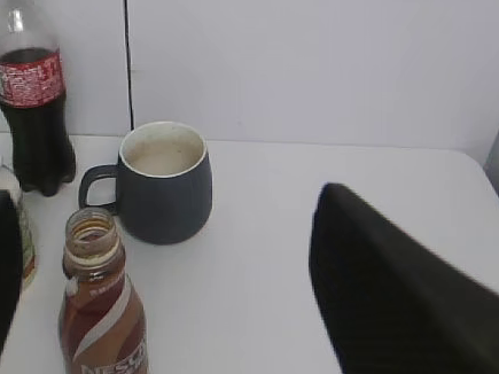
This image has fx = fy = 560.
Judging by the wrist camera, the tool tip reaches alignment with the coffee by moving down.
The grey mug sits 33 cm from the gripper's fingertips.
The axial distance from the jaws to the coffee is 15 cm.
To grasp the coffee, the jaws have to slide left.
